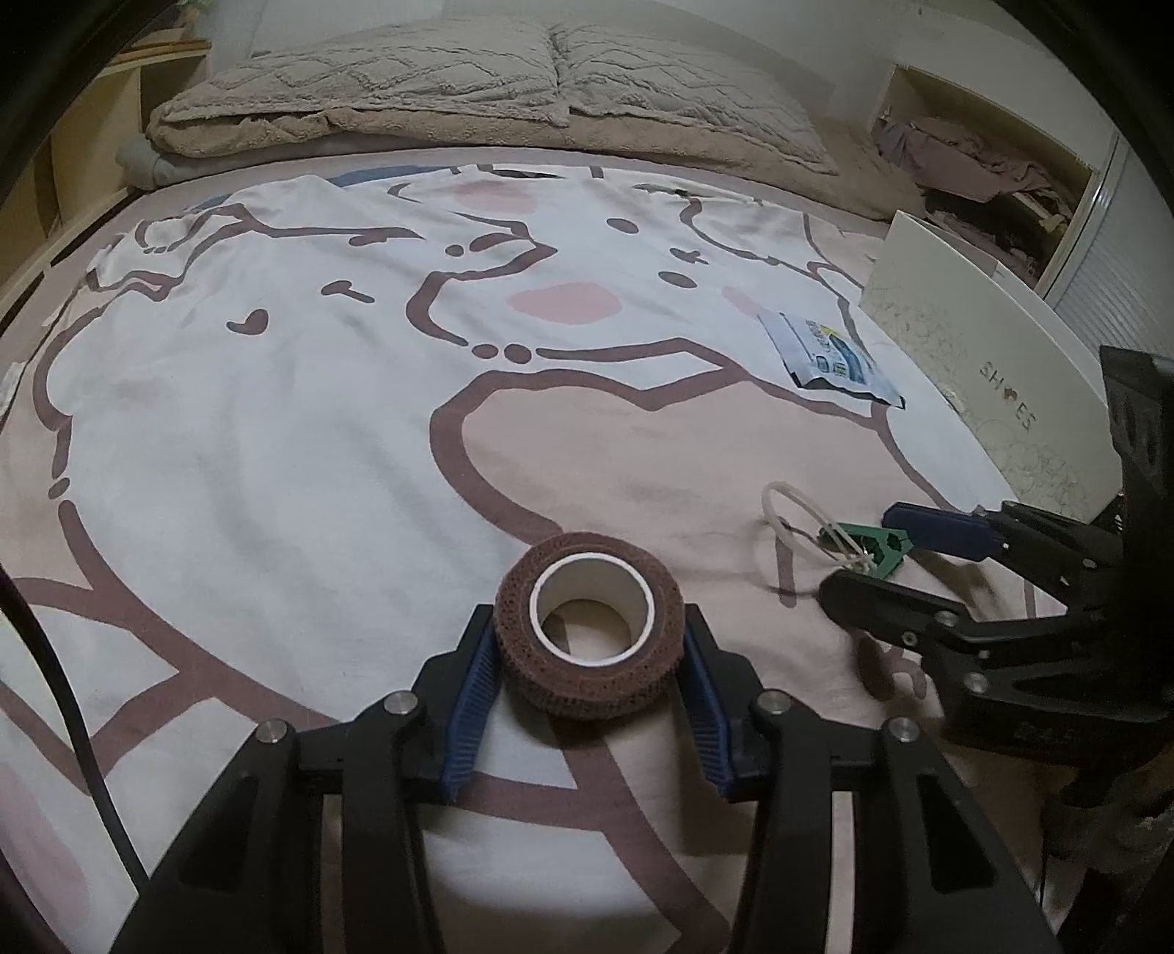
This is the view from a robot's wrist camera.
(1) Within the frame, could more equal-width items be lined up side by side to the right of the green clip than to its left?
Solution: No
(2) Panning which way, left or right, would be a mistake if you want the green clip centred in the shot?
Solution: Left
